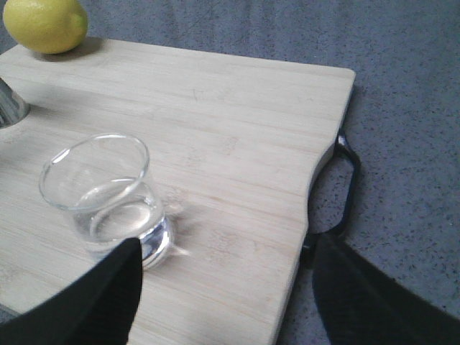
<question>Report fingertip-to-lemon range. Answer in centimetres. Tell me briefly.</question>
<answer>33.0cm away.</answer>
